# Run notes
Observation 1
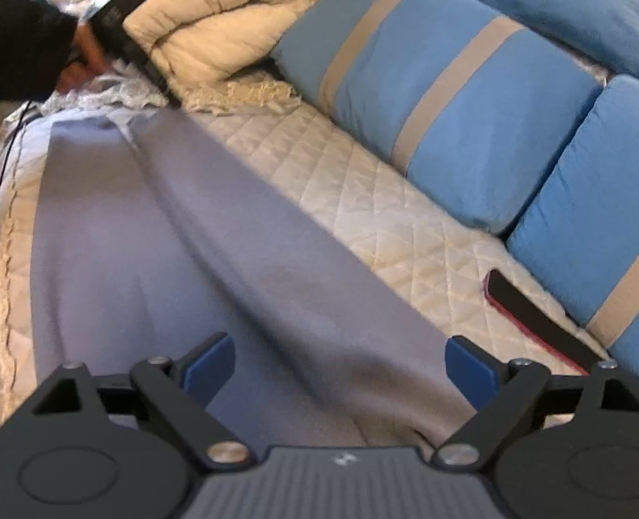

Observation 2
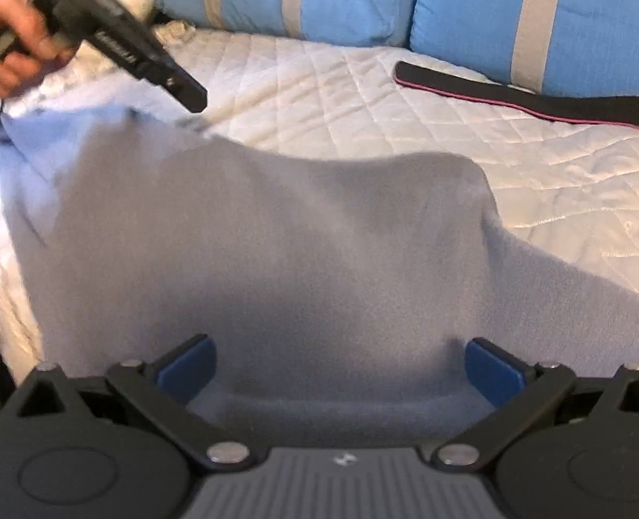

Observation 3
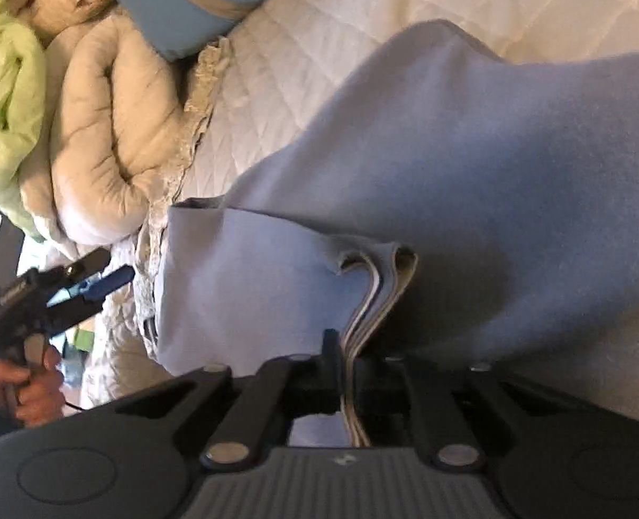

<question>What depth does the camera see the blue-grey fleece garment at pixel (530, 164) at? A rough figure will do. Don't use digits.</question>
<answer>Eleven centimetres.</answer>
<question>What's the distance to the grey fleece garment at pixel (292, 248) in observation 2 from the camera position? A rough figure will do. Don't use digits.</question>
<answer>Twenty centimetres.</answer>
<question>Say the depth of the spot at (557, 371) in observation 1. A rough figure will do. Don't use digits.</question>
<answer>Thirty-four centimetres.</answer>
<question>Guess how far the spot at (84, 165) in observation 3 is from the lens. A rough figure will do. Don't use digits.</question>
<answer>Fifty-eight centimetres.</answer>
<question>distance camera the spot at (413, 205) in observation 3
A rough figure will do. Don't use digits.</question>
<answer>Fifteen centimetres.</answer>
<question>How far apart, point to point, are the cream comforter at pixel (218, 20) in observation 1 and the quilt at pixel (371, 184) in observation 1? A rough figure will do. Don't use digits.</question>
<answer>Forty-five centimetres.</answer>
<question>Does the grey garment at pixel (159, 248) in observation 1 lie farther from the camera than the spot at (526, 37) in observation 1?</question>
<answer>Nope.</answer>
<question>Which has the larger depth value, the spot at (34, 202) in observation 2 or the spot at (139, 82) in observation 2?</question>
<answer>The spot at (139, 82) in observation 2.</answer>
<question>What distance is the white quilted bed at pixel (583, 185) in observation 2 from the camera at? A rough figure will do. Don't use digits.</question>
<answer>Twenty-six centimetres.</answer>
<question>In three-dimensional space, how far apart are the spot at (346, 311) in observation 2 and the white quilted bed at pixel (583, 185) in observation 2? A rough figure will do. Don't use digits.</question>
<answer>Twenty-three centimetres.</answer>
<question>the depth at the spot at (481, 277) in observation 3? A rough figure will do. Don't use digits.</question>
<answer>Twelve centimetres.</answer>
